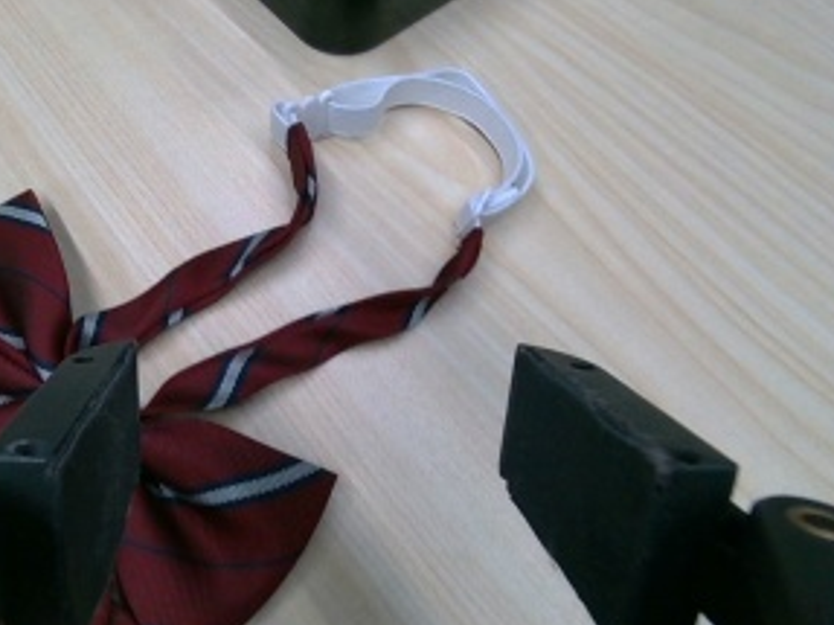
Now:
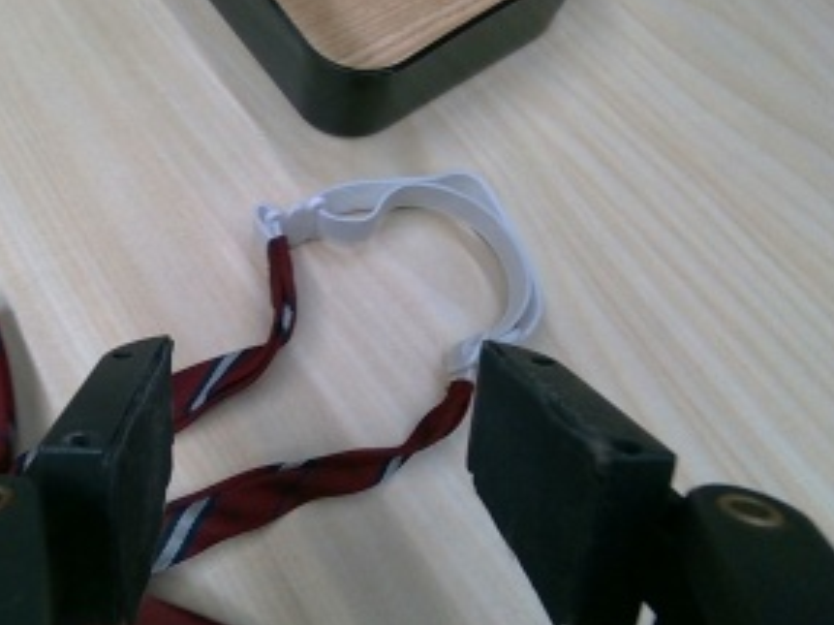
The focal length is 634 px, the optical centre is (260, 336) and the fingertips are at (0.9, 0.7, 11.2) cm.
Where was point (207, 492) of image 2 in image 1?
[250, 345]
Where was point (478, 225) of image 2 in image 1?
[468, 113]
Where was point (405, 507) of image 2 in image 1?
[433, 351]
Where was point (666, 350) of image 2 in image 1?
[647, 207]
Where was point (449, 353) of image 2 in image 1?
[456, 220]
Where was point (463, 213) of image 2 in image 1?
[453, 104]
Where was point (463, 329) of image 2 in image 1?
[465, 201]
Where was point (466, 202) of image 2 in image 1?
[456, 90]
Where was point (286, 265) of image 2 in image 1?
[306, 144]
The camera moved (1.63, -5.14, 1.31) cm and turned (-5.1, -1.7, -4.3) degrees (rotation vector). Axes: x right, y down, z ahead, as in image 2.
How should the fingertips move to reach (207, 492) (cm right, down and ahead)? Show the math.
Match in image 1: (250, 345)
Lens distortion: small
Without the rotation = (250, 345) rotated by (5.1, 1.7, 4.3) degrees = (270, 288)
Shift in y = 288 - 492 = -204 px
Pixels from centre = 288 - 336 = -48 px
Depth = (focal length × move down - pixels from centre × move ahead) / shift = (634 × (-5.14) - (-48) × 1.31) / (-204) = (-3258.76 - (-62.88)) / (-204) = -3195.88 / (-204) = 15.7 cm
Right of the camera = (x - centre x) × depth / focal length = (207 - 260) × 15.7 / 634 = -1.3 cm
Down from the camera = (y - centre y) × depth / focal length = (492 - 336) × 15.7 / 634 = 3.9 cm
Offset = (right, down, depth) - fingertips = (-1.3, 3.9, 15.7) - (0.9, 0.7, 11.2) = (-2.2, 3.2, 4.5) cm
If I closed now, would that point be between the fingertips? no
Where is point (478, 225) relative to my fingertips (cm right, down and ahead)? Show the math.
Match in image 1: (468, 113)
Lens distortion: small
Without the rotation = (468, 113) rotated by (5.1, 1.7, 4.3) degrees = (516, 63)
Shift in y = 63 - 225 = -162 px
Pixels from centre = 63 - 336 = -273 px
Depth = (focal length × move down - pixels from centre × move ahead) / shift = (634 × (-5.14) - (-273) × 1.31) / (-162) = (-3258.76 - (-357.63)) / (-162) = -2901.13 / (-162) = 17.9 cm
Right of the camera = (x - centre x) × depth / focal length = (478 - 260) × 17.9 / 634 = 6.2 cm
Down from the camera = (y - centre y) × depth / focal length = (225 - 336) × 17.9 / 634 = -3.1 cm
Offset = (right, down, depth) - fingertips = (6.2, -3.1, 17.9) - (0.9, 0.7, 11.2) = (5.3, -3.8, 6.7) cm
If I closed now, would that point be between the fingertips? no
